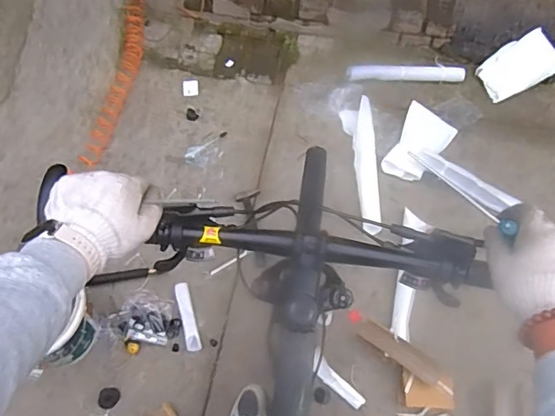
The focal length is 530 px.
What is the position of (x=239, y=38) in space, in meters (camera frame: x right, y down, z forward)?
(-0.155, -0.690, 2.134)

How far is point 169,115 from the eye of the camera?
1.953m

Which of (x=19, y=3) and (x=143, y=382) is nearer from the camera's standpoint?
(x=143, y=382)

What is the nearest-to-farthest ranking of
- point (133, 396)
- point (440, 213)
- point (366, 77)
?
point (133, 396) → point (440, 213) → point (366, 77)

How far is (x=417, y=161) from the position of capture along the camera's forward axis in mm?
1825

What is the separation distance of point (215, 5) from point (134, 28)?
33.9 cm

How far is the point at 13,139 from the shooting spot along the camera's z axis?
188.5cm

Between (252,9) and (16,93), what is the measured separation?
968mm

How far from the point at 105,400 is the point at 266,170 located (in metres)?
0.911

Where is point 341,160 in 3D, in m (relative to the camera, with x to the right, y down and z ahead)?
(0.232, -0.172, 1.913)

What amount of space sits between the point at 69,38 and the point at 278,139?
2.964 ft

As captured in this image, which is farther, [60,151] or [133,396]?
[60,151]

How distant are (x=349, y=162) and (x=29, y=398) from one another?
1273 millimetres

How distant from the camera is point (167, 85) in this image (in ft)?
6.599

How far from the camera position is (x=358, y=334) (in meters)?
1.546

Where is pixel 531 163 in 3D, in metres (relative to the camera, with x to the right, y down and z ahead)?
(0.910, -0.161, 1.917)

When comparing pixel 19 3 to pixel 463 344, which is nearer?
pixel 463 344

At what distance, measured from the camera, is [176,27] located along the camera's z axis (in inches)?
83.52

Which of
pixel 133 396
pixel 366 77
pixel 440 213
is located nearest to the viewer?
pixel 133 396

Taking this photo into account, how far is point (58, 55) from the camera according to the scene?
1.981 meters

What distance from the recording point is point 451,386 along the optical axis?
1.514 metres

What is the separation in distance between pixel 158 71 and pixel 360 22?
0.831 meters

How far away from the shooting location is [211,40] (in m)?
2.125
